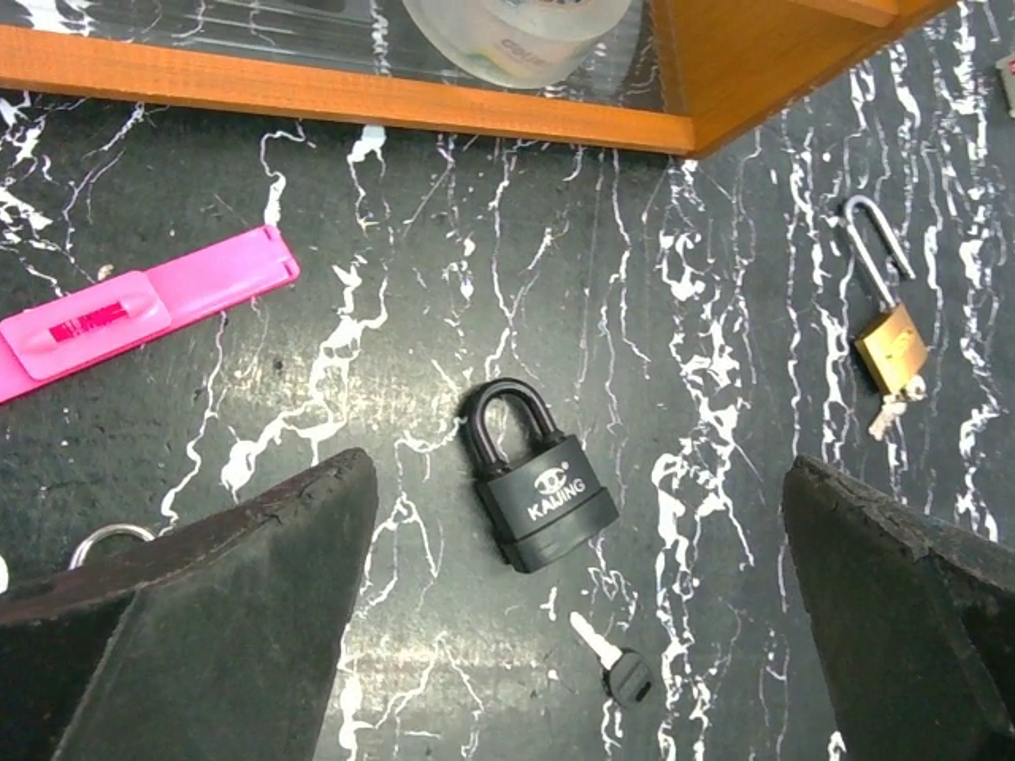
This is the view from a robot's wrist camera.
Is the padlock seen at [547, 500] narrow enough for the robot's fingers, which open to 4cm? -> No.
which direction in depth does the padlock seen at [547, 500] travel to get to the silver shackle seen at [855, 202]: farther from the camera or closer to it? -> farther
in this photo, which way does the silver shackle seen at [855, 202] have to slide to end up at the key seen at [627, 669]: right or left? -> left
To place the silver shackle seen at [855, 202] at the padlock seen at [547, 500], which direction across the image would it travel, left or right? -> left
